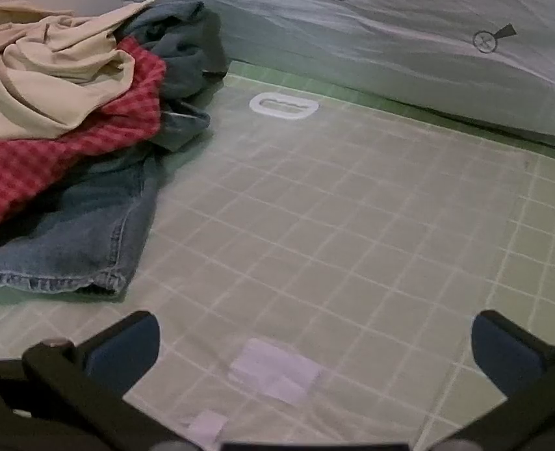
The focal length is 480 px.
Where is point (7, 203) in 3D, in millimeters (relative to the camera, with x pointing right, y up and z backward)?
(-256, 17, -410)

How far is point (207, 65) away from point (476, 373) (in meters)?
0.564

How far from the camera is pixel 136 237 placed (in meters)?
0.434

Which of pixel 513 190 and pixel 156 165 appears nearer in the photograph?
pixel 513 190

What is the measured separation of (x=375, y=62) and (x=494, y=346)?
52.2cm

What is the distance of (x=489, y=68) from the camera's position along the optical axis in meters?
0.480

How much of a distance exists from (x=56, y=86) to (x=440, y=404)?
1.500ft

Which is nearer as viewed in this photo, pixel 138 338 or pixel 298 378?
pixel 138 338

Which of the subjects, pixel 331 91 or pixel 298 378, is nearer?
pixel 298 378

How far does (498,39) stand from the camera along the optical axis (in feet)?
1.494

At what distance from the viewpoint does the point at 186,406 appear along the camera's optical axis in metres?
0.295

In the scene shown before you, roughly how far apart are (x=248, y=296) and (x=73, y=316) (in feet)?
0.471

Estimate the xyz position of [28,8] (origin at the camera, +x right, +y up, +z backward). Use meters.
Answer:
(-0.373, 0.308, -0.596)

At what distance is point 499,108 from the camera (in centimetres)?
50.9

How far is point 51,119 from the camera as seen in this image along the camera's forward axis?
44.4 cm

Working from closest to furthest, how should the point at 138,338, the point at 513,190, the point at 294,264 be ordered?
1. the point at 138,338
2. the point at 294,264
3. the point at 513,190

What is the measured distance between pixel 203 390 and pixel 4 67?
40.2 cm

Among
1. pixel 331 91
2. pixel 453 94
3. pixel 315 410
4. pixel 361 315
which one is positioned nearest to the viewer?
pixel 315 410

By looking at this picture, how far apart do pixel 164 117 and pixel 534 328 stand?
1.390ft

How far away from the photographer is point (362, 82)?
1.994 feet

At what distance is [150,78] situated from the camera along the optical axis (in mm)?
512

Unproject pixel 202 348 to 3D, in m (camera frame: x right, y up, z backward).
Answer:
(-0.054, -0.087, -0.334)

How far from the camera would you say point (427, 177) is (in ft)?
1.599
